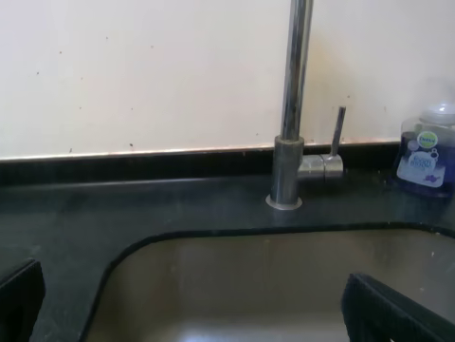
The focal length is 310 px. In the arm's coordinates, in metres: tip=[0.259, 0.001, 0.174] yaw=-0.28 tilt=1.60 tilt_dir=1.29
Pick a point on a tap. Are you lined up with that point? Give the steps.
Tap: pixel (299, 95)
Going straight down, the gripper lands: below the picture
Error right in the picture ≈ 0.117 m
Error up in the picture ≈ 0.296 m
Picture right, in the arm's axes = (cos(yaw), sin(yaw)) = (cos(-0.28), sin(-0.28)) = (0.961, -0.276)
Picture up, in the arm's axes = (-sin(yaw), cos(yaw)) = (0.276, 0.961)
Move = error right × picture right + error up × picture up = 0.117 × (0.961, -0.276) + 0.296 × (0.276, 0.961) = (0.194, 0.252) m
Target = tip + move = (0.259, 0.001) + (0.194, 0.252) = (0.453, 0.253) m
Length of the move = √(0.194² + 0.252²) = 0.318 m
Lined up (within 0.02 m)? 0.318 ≥ 0.02, so no
